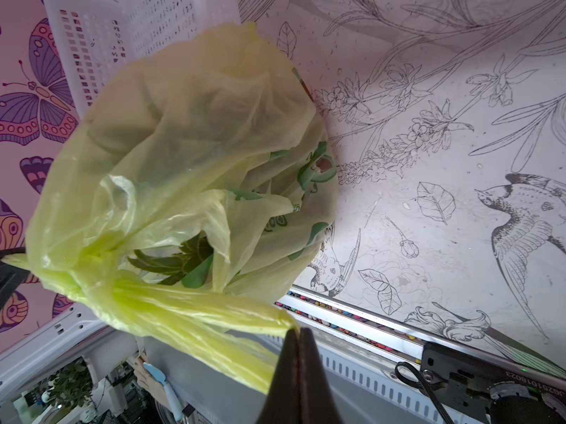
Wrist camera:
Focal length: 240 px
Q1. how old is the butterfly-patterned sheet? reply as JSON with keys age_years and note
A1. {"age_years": null, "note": "can't tell its age from a photo"}

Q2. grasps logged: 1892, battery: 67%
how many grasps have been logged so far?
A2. 1892 grasps

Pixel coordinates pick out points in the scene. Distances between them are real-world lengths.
Q3. Estimate the distance that separates point (286, 36) and point (561, 185).
A3. 0.317 m

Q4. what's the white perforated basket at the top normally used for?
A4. holding or storing items

Q5. Taking the bag at (185, 165) as the reference, how far behind it is point (286, 36) in depth?
A5. 0.149 m

Q6. Say how far point (465, 217) is from the bag at (185, 165).
A6. 0.264 m

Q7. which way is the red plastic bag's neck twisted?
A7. The plastic bag is yellow-green, not red, and I can't tell which way its neck is twisted.

